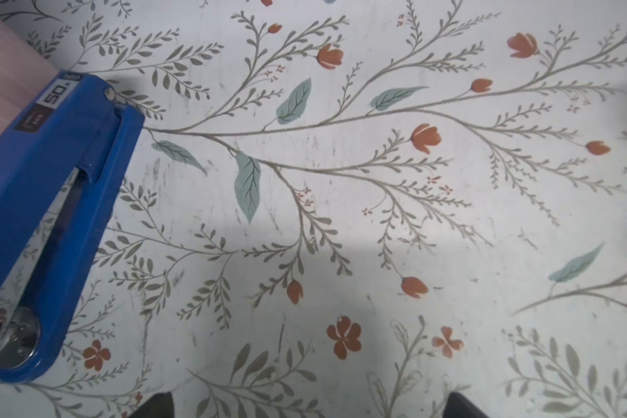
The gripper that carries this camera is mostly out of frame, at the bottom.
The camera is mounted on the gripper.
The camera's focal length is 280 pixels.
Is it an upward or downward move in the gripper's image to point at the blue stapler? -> up
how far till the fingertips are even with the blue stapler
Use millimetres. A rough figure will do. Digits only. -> 76
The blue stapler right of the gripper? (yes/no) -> No.
